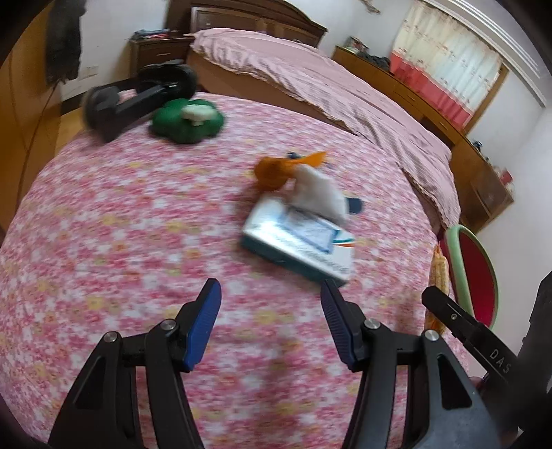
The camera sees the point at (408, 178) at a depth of 65 cm.
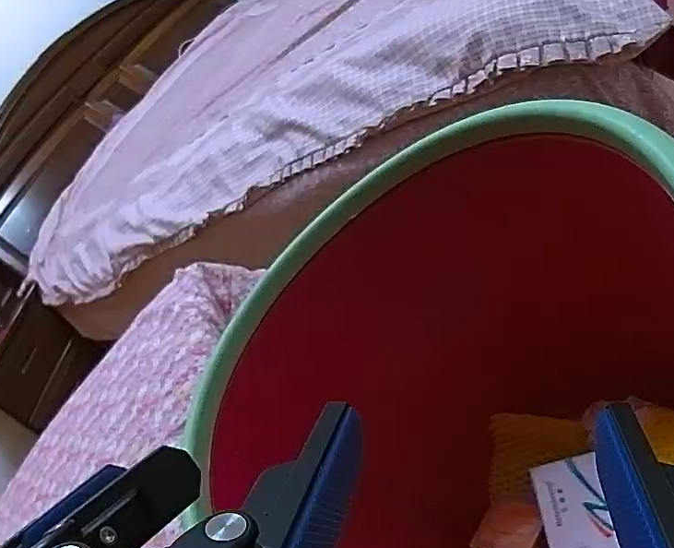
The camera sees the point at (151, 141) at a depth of 178 cm.
